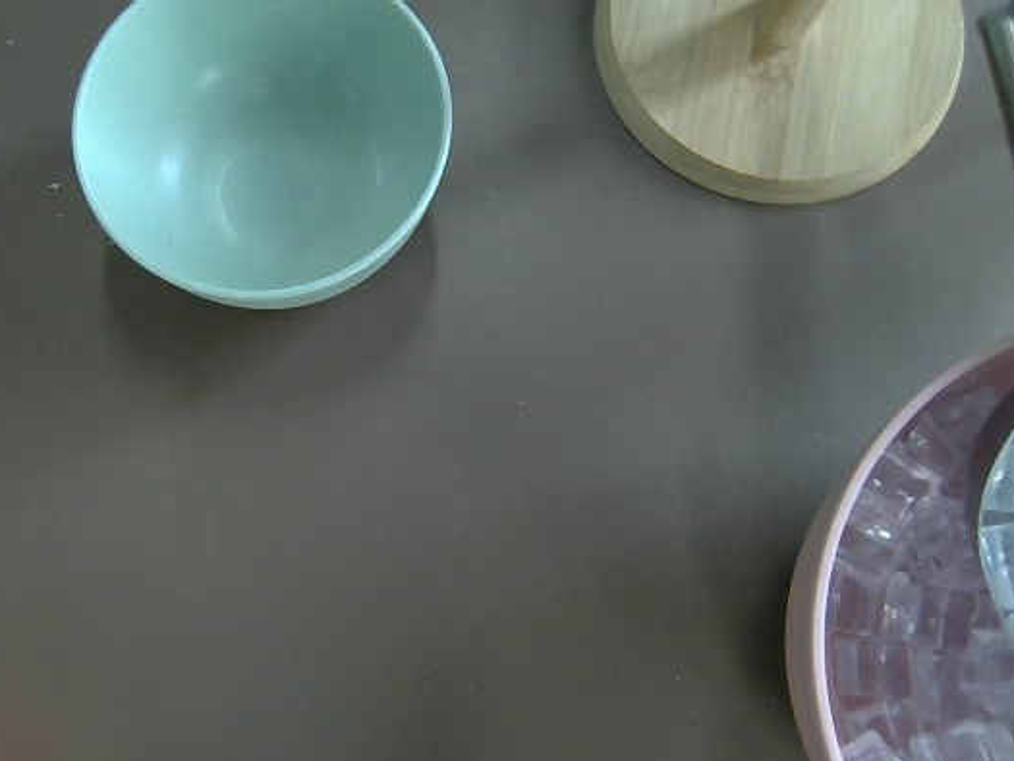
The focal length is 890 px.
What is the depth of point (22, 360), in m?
0.364
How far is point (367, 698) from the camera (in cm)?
33.7
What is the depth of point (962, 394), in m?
0.265
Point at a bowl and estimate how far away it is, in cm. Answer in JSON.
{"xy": [263, 140], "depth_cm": 36.7}
